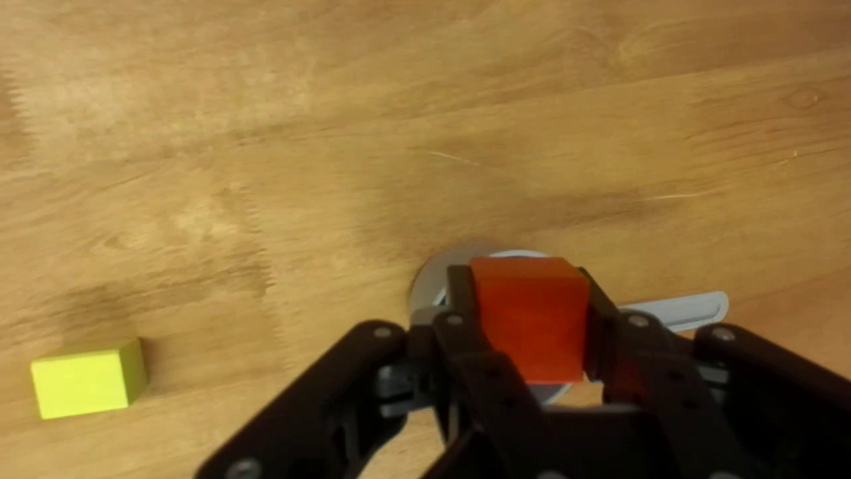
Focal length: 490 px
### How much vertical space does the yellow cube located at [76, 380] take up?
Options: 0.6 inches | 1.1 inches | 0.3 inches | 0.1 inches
1.1 inches

